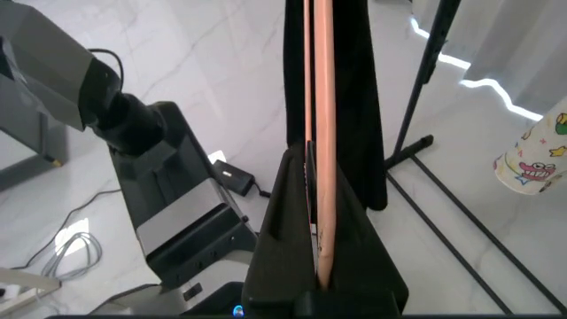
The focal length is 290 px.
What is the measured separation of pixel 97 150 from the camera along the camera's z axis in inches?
56.77

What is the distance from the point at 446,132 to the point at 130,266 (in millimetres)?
1415

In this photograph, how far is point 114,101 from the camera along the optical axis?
0.40 metres

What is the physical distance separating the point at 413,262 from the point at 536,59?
2.970 ft

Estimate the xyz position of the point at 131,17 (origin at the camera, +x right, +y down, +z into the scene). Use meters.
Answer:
(-1.093, -1.011, 2.034)

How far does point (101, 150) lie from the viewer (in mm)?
1441

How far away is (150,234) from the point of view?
41.8 centimetres

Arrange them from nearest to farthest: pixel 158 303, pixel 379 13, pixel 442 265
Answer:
1. pixel 158 303
2. pixel 442 265
3. pixel 379 13

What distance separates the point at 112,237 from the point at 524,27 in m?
1.83

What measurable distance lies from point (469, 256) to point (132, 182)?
3.560ft

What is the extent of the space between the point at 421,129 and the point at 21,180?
1.98 m

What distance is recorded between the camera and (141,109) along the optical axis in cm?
45.4

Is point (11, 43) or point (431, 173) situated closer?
point (11, 43)

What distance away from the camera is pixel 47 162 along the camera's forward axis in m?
1.46

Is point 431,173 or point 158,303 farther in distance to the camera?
point 431,173

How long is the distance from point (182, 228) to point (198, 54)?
5.027ft

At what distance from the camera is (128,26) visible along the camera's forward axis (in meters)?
1.99

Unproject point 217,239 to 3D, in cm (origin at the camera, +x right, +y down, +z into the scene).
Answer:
(-9.8, 12.2, 42.4)

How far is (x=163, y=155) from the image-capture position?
1.562 ft

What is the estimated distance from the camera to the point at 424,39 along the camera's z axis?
1486 mm

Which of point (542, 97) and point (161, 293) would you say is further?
point (542, 97)

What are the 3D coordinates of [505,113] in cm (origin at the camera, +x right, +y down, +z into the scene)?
(94.0, -18.5, 119.6)

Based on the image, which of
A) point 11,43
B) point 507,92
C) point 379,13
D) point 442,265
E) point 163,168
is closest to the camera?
point 11,43
